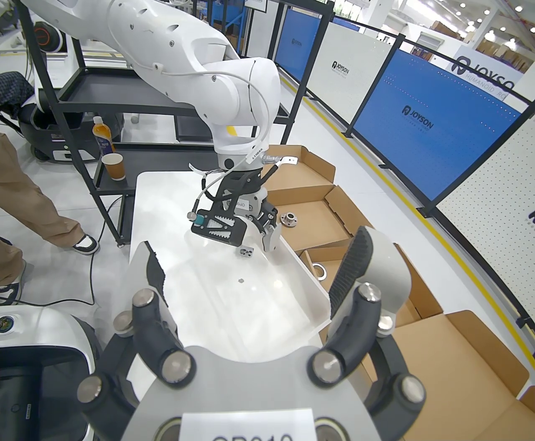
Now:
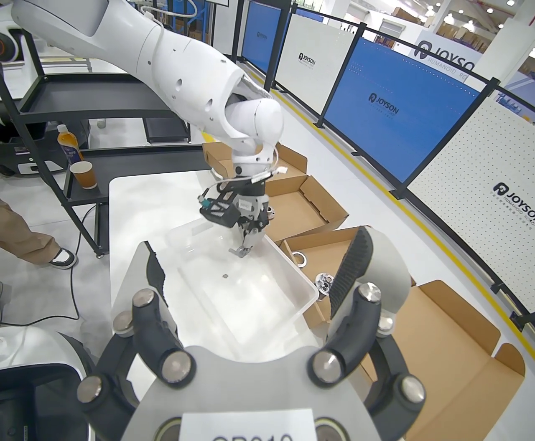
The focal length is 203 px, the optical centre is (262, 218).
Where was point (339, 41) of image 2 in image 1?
[374, 51]
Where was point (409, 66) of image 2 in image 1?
[446, 80]
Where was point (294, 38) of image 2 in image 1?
[329, 46]
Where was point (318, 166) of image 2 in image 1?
[345, 177]
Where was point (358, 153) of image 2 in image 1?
[386, 166]
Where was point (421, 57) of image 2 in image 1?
[459, 72]
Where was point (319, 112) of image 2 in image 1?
[349, 121]
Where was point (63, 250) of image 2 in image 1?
[87, 236]
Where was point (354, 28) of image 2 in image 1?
[391, 39]
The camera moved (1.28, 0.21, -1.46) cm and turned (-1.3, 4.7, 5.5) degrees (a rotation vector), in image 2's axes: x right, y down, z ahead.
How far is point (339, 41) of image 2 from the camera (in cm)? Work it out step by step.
In image 1: (374, 51)
Lens distortion: too large to triangulate
Depth by eye: about 198.1 cm
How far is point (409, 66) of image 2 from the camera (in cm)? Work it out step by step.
In image 1: (446, 80)
Lens distortion: too large to triangulate
Depth by eye: about 153.4 cm
